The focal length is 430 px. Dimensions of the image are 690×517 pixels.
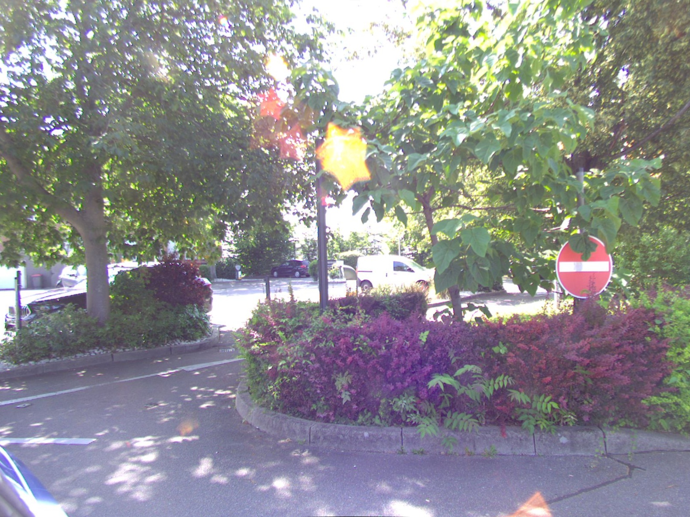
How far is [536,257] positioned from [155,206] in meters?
8.15

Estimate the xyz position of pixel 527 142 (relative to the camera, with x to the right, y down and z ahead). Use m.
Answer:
(1.42, -0.87, 3.30)

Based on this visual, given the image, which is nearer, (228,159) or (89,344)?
(228,159)

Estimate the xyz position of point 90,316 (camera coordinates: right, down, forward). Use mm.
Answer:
(-4831, 1073, 8348)

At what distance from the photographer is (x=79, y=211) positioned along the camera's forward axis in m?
8.31

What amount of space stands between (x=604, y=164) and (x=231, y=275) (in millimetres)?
34040

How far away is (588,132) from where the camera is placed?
3.36 m

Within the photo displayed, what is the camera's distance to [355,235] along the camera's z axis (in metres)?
43.5

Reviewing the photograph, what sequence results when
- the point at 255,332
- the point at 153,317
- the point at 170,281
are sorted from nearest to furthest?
1. the point at 153,317
2. the point at 170,281
3. the point at 255,332

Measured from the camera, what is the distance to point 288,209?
30.7 ft

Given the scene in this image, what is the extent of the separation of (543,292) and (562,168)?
1.23 meters

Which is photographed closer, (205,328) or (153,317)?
(153,317)

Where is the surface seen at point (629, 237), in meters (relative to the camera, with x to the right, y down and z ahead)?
(2.39, -0.18, 3.55)

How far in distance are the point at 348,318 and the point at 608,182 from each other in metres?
3.95

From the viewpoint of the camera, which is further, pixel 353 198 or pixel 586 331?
pixel 586 331

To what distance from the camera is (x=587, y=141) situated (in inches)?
135

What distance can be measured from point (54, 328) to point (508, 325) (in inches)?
315

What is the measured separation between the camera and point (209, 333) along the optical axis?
10441mm

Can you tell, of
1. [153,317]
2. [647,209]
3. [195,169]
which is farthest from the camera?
[153,317]

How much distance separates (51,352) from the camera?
754 cm

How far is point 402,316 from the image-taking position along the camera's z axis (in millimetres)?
7534

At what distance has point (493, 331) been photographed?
7.47 meters

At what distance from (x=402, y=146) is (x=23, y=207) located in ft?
28.5
